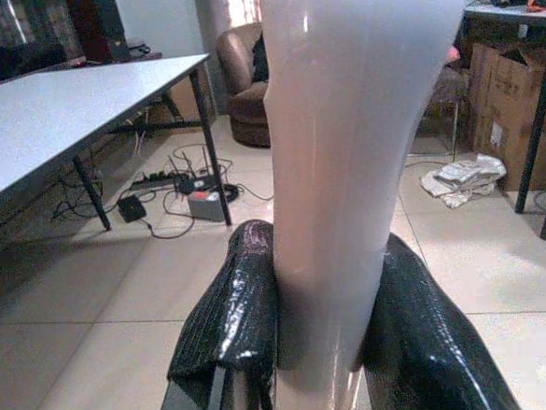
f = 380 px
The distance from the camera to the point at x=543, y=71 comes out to 117.8 cm.
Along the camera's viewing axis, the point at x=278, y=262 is 6.9 cm out.
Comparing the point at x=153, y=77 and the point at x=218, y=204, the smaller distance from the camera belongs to the point at x=153, y=77.
